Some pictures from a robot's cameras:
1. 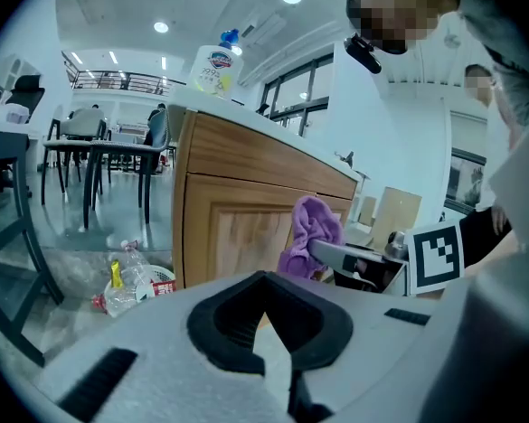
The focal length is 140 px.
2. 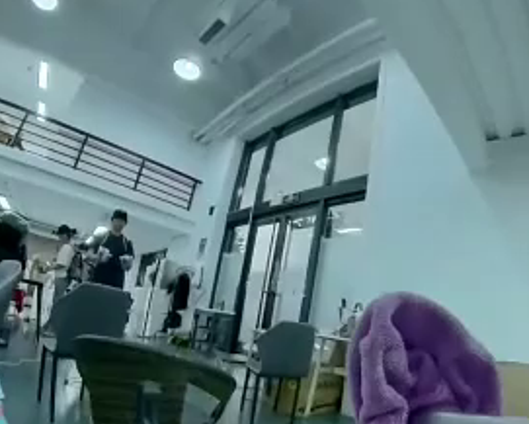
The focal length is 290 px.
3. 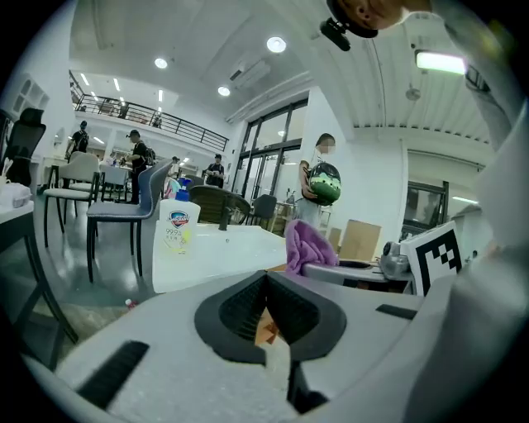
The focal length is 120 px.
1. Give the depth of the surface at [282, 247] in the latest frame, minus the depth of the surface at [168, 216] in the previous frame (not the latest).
-5.8 metres
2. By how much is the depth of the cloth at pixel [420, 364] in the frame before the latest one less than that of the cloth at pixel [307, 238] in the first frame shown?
0.1 metres
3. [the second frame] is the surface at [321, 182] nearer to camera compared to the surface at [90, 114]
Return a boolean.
true
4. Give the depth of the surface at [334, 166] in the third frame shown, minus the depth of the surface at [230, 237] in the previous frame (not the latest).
-3.3 metres
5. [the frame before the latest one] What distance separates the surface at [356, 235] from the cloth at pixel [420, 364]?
3.6 metres
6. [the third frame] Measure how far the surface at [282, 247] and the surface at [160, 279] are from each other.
0.5 metres
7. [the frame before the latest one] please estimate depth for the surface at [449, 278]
2.2 metres
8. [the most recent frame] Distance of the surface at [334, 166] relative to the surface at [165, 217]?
3.0 metres
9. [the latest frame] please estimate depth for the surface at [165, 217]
0.2 metres
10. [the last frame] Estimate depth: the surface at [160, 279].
0.2 metres
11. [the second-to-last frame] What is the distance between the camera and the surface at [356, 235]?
3.6 metres
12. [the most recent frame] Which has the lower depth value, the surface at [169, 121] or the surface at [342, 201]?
the surface at [342, 201]
